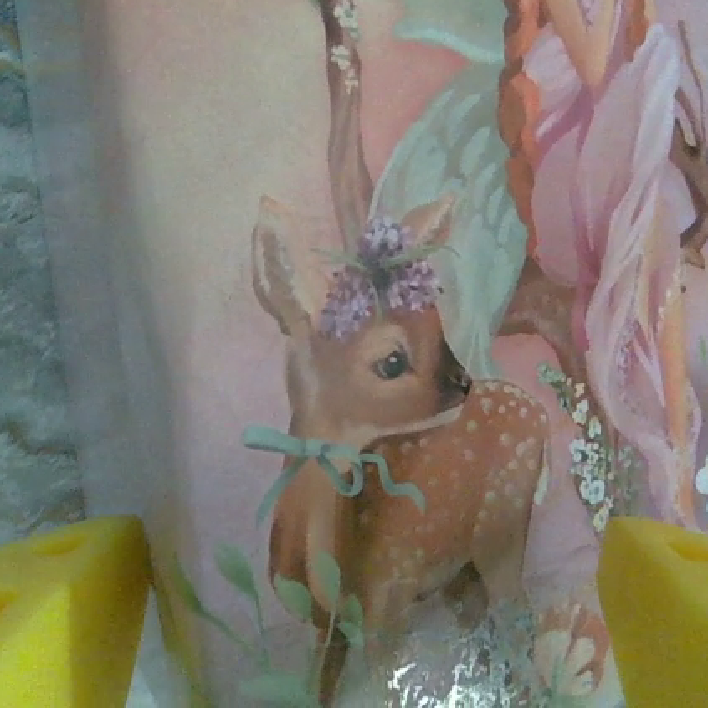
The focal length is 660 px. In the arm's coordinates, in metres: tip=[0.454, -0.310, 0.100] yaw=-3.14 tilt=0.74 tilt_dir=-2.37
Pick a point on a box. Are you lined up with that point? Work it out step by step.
Box: pixel (208, 156)
Spot straight below the gripper: (375, 554)
Gap right in the image ~ -0.028 m
Gap up in the image ~ 0.051 m
Image right, in the arm's axes = (cos(yaw), sin(yaw)) = (cos(-3.14), sin(-3.14)) = (-1.000, -0.002)
Image up, in the arm's axes = (-sin(yaw), cos(yaw)) = (0.002, -1.000)
Move = gap right * image right + gap up * image up = -0.028 * (-1.000, -0.002) + 0.051 * (0.002, -1.000) = (0.028, -0.051) m
Target = tip + move = (0.454, -0.310) + (0.028, -0.051) = (0.482, -0.361) m
Distance to move = sqrt(0.028**2 + (-0.051)**2) = 0.058 m
Lined up (within 0.02 m)? 0.058 >= 0.02, so no
